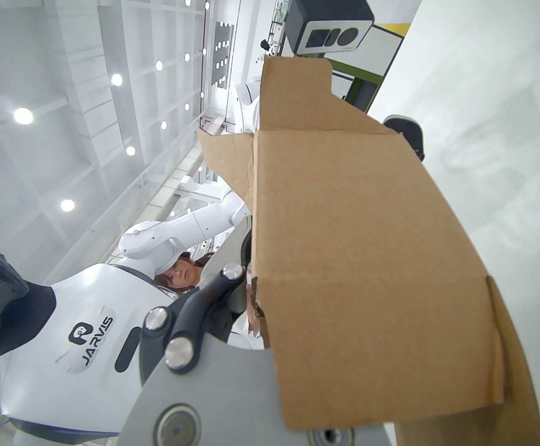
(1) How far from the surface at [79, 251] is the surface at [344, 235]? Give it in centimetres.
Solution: About 551.6 cm.
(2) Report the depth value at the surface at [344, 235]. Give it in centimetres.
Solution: About 6.8 cm.
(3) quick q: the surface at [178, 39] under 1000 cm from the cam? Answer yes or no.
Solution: Yes.
